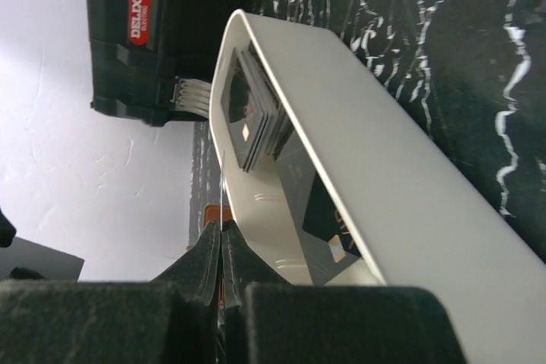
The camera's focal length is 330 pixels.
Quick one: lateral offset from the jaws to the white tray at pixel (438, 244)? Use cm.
Right: 7.4 centimetres.

